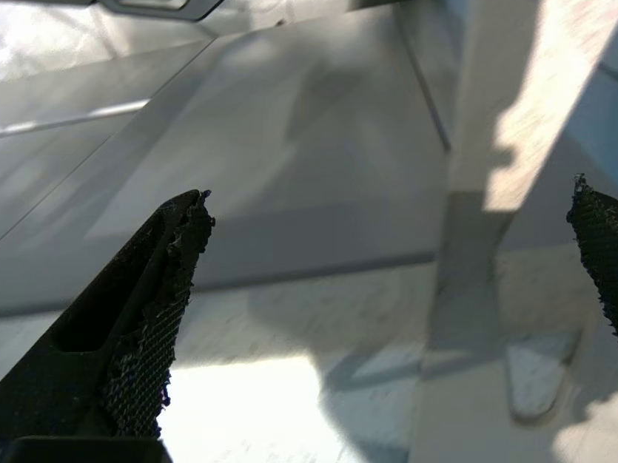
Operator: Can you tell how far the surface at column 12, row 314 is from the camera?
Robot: roughly 25.8 centimetres
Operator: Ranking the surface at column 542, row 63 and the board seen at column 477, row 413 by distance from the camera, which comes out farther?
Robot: the board seen at column 477, row 413
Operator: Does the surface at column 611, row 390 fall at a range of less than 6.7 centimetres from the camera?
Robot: no
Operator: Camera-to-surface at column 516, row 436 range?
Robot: roughly 17.9 centimetres
